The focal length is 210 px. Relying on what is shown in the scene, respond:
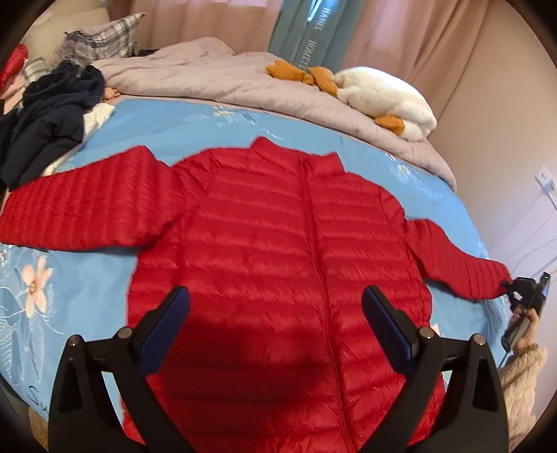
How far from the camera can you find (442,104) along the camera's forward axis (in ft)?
3.337

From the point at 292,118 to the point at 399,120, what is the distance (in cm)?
43.9

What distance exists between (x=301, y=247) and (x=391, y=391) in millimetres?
218

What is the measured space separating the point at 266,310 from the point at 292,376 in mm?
72

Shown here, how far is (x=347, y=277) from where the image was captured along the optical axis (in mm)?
255

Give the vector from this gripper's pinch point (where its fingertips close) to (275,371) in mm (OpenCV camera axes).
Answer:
(-3, 95, 32)

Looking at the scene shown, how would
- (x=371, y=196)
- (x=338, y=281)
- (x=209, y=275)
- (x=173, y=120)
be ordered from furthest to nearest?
(x=173, y=120) → (x=371, y=196) → (x=338, y=281) → (x=209, y=275)

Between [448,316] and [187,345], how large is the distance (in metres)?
0.422

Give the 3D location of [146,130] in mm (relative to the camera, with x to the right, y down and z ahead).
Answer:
(-304, -225, 383)

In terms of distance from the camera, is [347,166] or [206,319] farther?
[347,166]

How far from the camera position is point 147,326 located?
0.224 feet

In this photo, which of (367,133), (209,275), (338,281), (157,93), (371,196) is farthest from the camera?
(367,133)

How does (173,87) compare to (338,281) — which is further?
(173,87)

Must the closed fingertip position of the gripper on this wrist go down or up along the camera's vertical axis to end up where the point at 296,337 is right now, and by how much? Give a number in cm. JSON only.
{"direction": "down", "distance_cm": 7.3}

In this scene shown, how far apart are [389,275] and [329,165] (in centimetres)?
23.2

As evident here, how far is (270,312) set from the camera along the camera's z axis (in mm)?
202

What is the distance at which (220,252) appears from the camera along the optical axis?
23.2 centimetres

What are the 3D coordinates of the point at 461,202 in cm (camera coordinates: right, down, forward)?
(75.7, -10.8, 64.2)

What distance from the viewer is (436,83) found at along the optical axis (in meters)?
0.919

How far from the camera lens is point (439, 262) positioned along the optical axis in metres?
0.312

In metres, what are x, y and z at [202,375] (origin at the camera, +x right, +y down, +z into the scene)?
(-0.067, 0.129, 0.146)

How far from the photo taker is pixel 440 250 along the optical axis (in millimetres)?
331

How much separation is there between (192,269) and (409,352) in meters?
0.206

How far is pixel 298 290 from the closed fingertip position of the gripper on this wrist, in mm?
103

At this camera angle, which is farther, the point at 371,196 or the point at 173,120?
the point at 173,120

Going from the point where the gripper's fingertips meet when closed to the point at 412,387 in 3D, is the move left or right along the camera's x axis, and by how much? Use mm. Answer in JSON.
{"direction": "right", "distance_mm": 40}

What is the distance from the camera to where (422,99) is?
608mm
